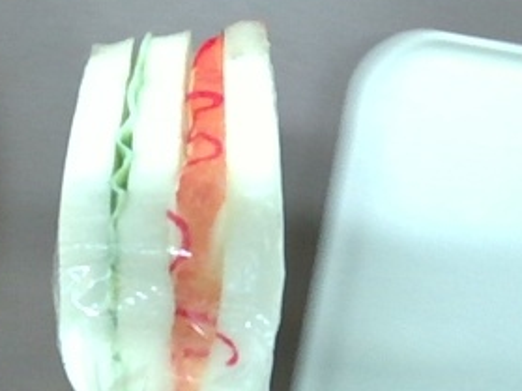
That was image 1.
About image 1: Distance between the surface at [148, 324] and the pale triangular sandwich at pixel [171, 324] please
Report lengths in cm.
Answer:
about 0.4 cm
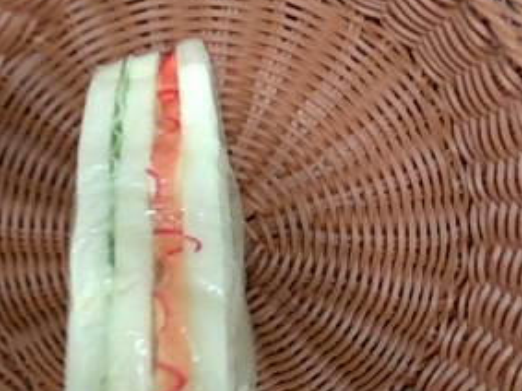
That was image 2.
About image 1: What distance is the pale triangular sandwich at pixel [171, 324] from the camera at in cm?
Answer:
about 13.7 cm
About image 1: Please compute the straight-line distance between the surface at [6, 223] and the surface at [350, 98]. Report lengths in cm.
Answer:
about 17.2 cm
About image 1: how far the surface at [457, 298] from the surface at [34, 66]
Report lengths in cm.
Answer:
about 22.5 cm
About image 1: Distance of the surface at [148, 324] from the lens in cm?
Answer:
about 13.7 cm
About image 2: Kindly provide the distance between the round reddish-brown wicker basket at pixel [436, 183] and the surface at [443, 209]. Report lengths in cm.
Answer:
about 1.3 cm
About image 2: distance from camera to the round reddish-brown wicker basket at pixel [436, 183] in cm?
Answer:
about 29.9 cm
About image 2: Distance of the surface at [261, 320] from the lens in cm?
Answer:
about 31.3 cm
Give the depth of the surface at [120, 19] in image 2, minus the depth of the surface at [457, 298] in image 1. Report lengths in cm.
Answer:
-6.1 cm
